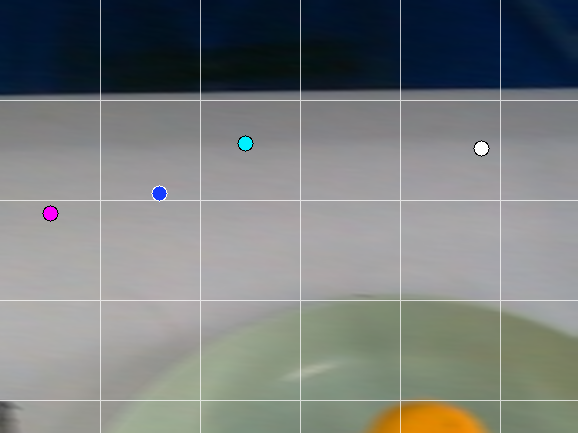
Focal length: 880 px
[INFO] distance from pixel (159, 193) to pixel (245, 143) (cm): 4.2
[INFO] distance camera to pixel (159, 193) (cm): 30.3
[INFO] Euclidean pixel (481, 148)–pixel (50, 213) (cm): 16.1
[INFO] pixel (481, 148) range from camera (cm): 33.8
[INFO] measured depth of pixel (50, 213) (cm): 29.2
